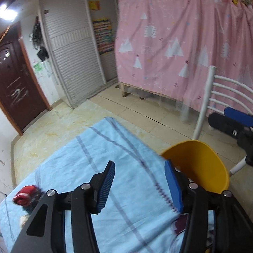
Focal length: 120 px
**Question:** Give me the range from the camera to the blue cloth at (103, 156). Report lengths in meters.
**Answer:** Roughly 0.253 meters.

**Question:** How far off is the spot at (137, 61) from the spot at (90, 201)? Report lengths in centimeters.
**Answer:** Roughly 146.4 centimeters.

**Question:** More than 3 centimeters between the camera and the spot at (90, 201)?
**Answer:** Yes.

